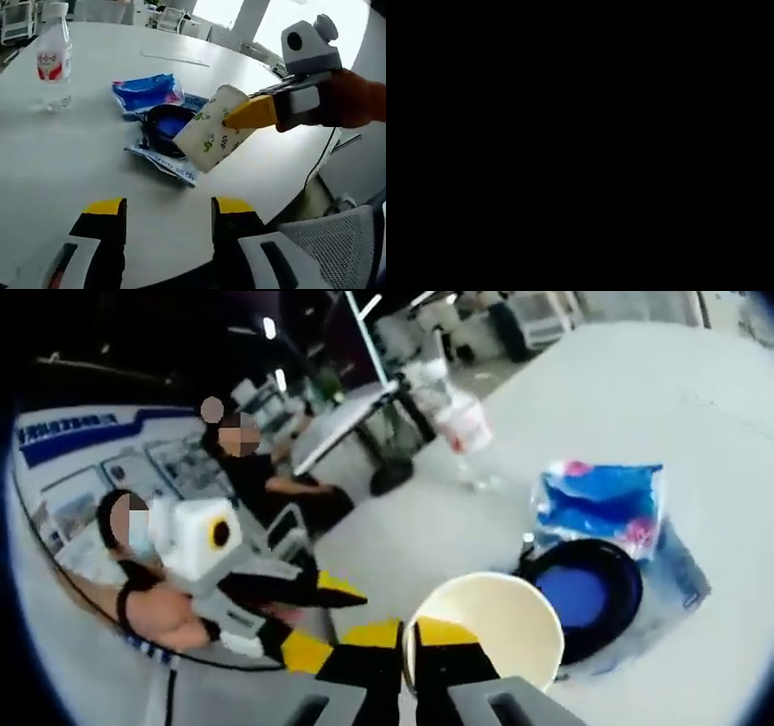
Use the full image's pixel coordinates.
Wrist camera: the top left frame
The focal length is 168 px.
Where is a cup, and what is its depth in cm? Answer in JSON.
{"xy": [210, 139], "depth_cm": 15.0}
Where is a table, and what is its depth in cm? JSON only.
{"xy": [29, 167], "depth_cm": 15.2}
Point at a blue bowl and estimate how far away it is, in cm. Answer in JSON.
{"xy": [166, 122], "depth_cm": 27.5}
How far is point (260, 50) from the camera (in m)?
2.350
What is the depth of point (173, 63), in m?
0.540
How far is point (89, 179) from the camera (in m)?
0.177
